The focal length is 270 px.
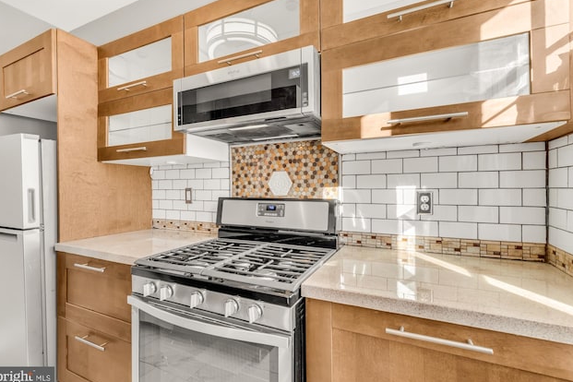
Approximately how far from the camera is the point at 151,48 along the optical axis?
5.53 feet

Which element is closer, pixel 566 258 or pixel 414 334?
pixel 414 334

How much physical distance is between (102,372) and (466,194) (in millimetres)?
2072

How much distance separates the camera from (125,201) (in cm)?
205

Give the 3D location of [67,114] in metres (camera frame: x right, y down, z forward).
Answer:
(-1.36, -0.47, 1.70)

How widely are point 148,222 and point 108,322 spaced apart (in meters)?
0.93

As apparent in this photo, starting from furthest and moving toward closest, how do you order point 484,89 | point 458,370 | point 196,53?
point 196,53 → point 484,89 → point 458,370

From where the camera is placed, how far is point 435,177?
137 centimetres

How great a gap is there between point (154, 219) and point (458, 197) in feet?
7.04

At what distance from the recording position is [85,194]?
1785mm

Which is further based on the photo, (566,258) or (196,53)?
(196,53)

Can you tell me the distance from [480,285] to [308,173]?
981mm

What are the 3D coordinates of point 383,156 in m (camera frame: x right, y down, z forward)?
(0.52, -0.19, 1.47)

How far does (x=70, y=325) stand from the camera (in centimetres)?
161

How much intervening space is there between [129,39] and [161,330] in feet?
5.63

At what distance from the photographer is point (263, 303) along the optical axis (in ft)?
3.16

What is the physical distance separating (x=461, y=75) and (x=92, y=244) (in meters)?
2.04

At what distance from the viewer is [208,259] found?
1.28 meters

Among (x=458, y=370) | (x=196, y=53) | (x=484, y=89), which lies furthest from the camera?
(x=196, y=53)

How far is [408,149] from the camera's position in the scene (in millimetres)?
1420

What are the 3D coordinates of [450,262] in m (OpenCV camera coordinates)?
(0.72, 0.32, 1.21)

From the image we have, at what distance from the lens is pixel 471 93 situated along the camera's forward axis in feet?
3.35

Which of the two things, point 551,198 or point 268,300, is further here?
point 551,198
